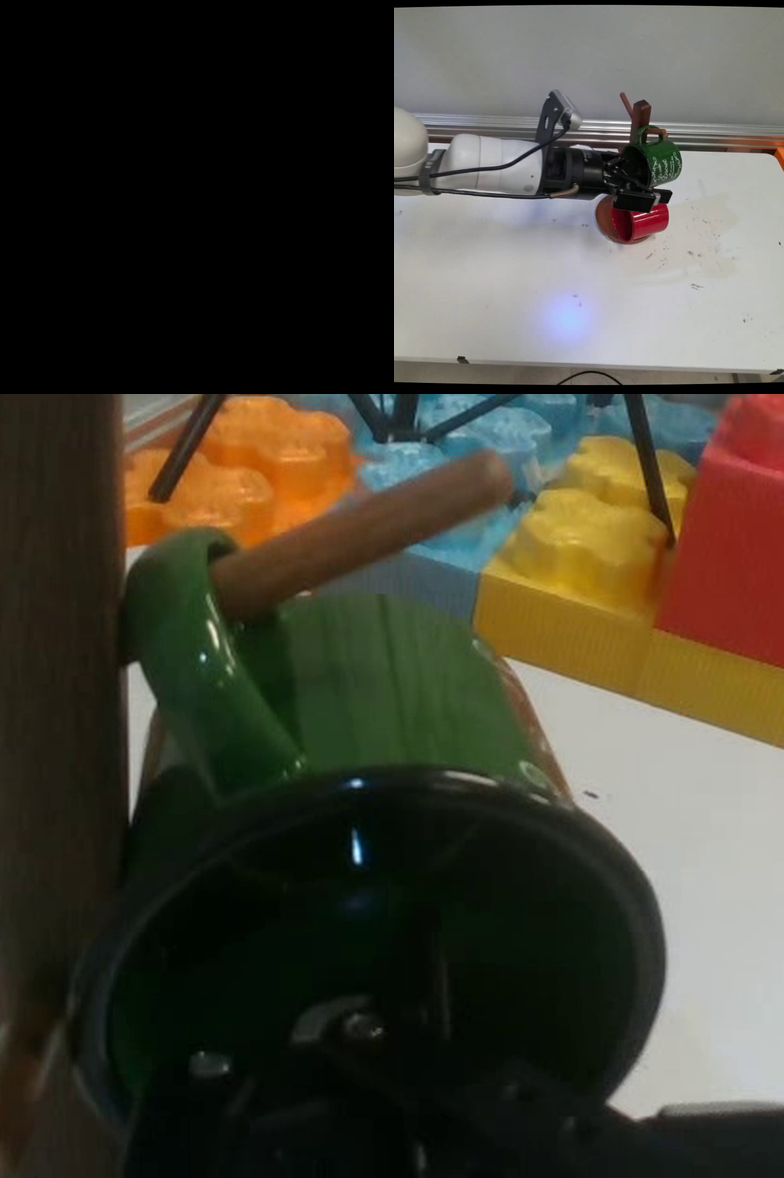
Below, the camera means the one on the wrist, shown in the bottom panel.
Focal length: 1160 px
- the peg at column 364, row 535 major axis length: 0.049m
- camera-to-green mug at column 385, row 727 distance: 0.183m
- Euclidean the green mug at column 385, row 727–the peg at column 364, row 535: 0.031m
